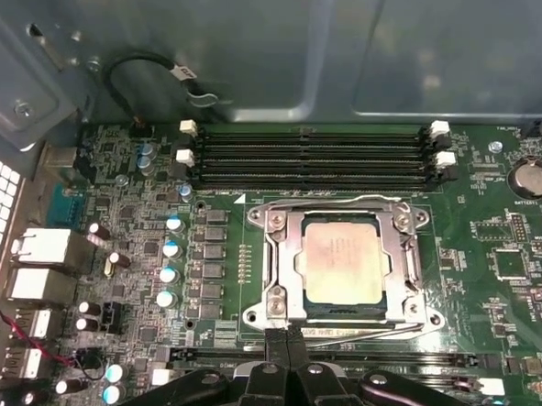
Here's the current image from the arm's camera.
Q: If I'm looking through this camera, how far away is the cpu cover at 402,255? Use cm. Answer in JSON.
A: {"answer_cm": 19}
Q: Depth to the capacitors at 169,276, please. Use cm. Answer in JSON.
A: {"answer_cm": 19}
Q: From the spot at 341,73, how far is the capacitors at 169,276? Use cm. Answer in JSON.
A: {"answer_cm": 14}
Q: How far from the camera would you say the motherboard at 511,264 is? Use cm. Answer in JSON.
A: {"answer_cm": 20}
Q: By what amount is the spot at 362,121 deeper than the spot at 370,306? Use cm. Answer in JSON.
A: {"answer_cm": 4}
Q: What is the Euclidean distance between the motherboard at 511,264 and the spot at 182,64? Use cm. Answer in JSON.
A: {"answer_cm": 21}
Q: which of the spot at 169,282 and the spot at 53,77 does the camera see from farther away
Answer in JSON.
A: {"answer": "spot at 169,282"}
